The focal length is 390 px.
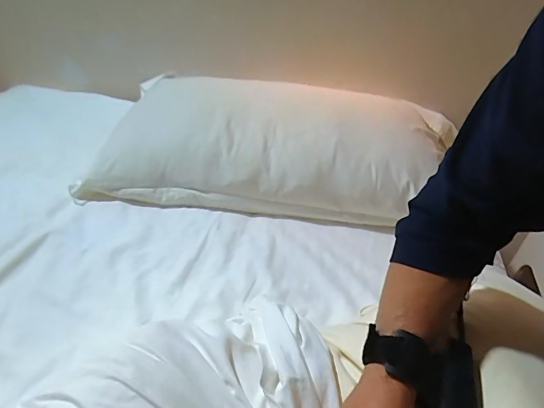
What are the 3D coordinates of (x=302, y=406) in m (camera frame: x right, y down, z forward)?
(0.025, 0.165, 0.318)

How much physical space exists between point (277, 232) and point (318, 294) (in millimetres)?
152

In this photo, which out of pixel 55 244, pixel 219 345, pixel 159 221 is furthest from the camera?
pixel 159 221

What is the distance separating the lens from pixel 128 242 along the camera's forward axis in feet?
2.196

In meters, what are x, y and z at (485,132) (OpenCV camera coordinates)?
(0.155, -0.051, 0.282)

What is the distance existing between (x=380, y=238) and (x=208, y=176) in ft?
1.174

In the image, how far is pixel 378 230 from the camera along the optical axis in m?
0.763

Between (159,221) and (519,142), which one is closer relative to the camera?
(519,142)

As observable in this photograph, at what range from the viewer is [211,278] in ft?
2.066

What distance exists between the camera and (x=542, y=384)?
0.322m

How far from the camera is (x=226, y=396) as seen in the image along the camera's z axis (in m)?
0.323

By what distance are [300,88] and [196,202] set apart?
36.5 centimetres

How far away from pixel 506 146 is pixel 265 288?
438 mm

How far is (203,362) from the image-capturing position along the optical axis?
339 mm

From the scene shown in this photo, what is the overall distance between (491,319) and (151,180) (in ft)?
1.985

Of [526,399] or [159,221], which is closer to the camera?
[526,399]

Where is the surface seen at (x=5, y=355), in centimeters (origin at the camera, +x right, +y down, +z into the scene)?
(-33.9, 19.2, 49.5)

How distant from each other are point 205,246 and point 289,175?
206mm

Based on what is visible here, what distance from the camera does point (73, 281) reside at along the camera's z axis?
59.7cm

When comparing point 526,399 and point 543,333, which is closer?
point 526,399

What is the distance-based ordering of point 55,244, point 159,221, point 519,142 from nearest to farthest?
1. point 519,142
2. point 55,244
3. point 159,221

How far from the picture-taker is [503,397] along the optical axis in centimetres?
30.9

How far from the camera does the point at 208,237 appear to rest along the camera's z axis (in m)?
0.708
